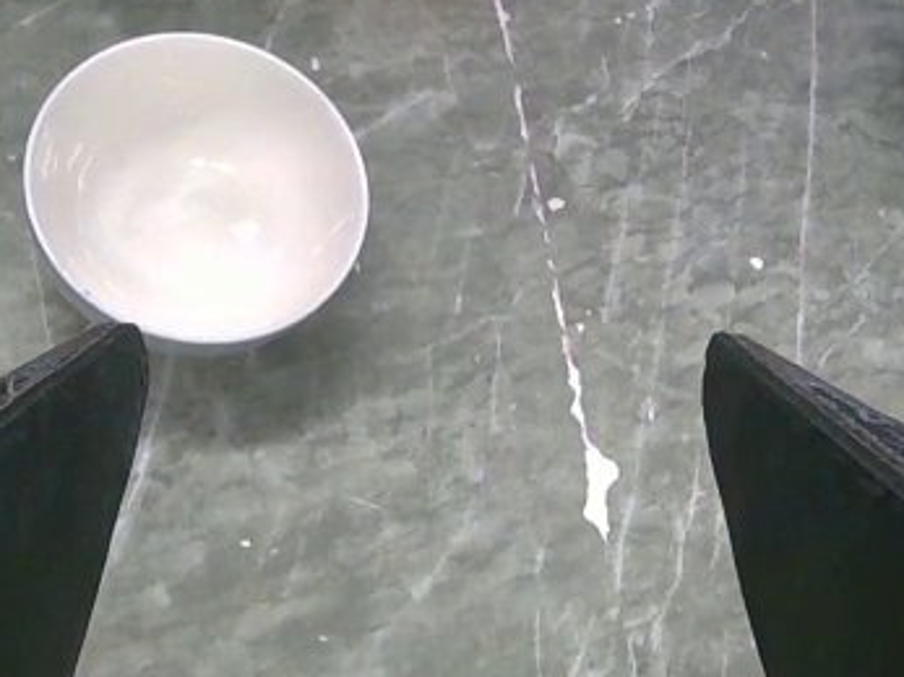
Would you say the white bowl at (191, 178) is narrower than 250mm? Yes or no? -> yes
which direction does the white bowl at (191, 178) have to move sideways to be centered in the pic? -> right
